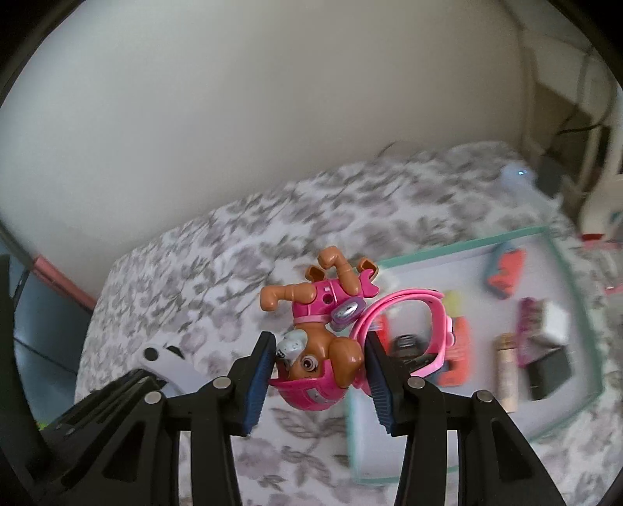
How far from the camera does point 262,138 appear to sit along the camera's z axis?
42.6cm

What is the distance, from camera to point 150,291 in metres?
0.471

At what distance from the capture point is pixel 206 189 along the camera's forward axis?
0.518 meters

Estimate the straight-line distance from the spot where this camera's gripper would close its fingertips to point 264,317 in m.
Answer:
0.204

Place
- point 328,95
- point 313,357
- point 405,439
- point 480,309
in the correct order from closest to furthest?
1. point 313,357
2. point 405,439
3. point 480,309
4. point 328,95

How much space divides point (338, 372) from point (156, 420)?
73mm

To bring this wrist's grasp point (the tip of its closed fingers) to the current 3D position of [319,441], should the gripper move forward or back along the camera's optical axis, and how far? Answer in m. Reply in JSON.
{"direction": "forward", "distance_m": 0.082}

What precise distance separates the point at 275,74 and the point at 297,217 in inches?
10.97

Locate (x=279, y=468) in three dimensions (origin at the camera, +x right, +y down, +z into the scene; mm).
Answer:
(-41, 220, 203)

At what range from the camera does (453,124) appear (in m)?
0.365

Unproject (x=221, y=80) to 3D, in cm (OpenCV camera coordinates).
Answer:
(-17.6, -36.4, 31.5)

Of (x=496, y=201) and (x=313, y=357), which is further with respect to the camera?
(x=496, y=201)

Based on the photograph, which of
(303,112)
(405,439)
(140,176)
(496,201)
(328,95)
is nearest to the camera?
(405,439)

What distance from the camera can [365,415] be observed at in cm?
21.1

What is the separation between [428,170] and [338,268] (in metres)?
0.356

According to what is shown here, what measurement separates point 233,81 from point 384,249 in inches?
16.11

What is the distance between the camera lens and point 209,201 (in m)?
0.547

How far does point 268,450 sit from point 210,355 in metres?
0.165

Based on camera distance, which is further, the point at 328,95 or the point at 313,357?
the point at 328,95

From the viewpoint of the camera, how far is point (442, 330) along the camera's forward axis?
120mm

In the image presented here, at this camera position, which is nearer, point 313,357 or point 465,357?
point 313,357

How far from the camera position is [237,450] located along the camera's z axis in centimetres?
22.8

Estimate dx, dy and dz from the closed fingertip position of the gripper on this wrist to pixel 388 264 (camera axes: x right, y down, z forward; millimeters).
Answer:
(83, -48, 138)

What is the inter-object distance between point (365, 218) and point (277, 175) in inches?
10.00

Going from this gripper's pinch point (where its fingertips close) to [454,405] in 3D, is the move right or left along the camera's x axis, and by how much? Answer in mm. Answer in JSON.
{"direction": "right", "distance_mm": 46}

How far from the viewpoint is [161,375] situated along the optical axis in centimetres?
10.6

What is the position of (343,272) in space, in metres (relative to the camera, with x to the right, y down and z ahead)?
(0.013, -0.001, 0.114)
